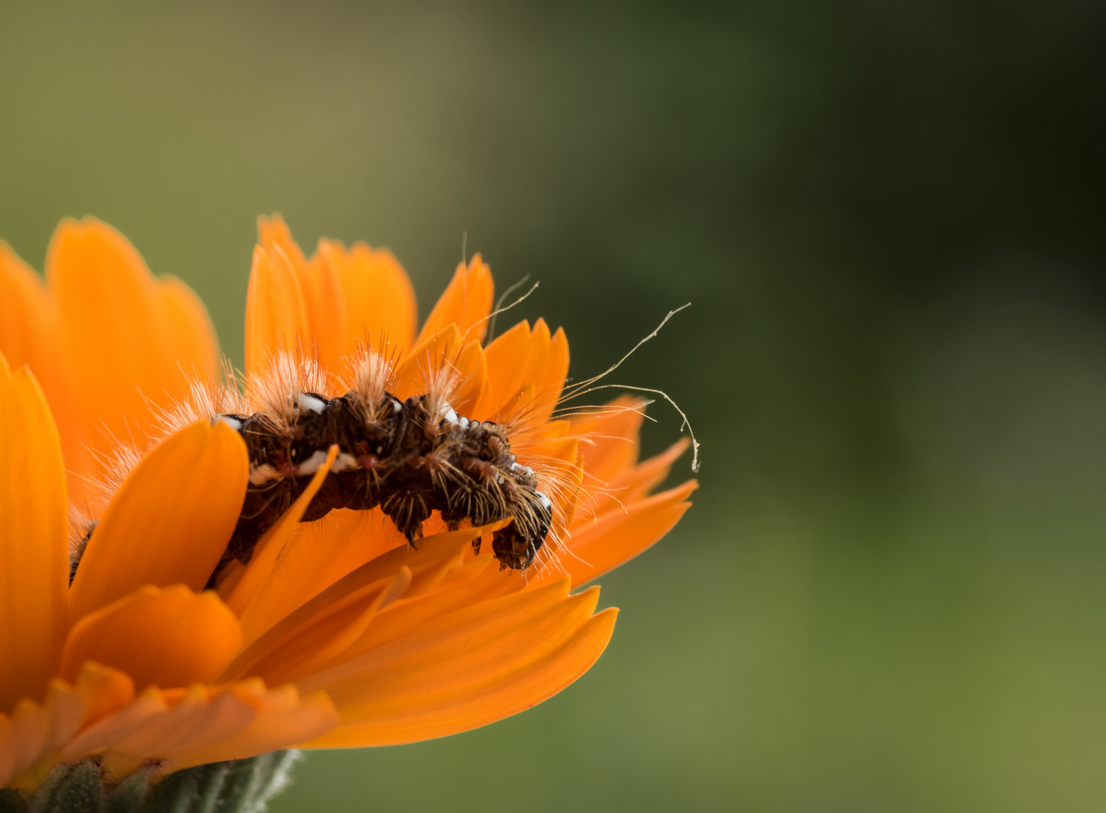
Width-wise, the orange petal near x=467, y=668 comes in at 0.5 centimetres.
Going straight from the caterpillar body segment near x=388, y=469 to the orange petal near x=467, y=668 covers 1.8 centimetres.
The caterpillar body segment lies at roughly 8.8 centimetres from the camera.
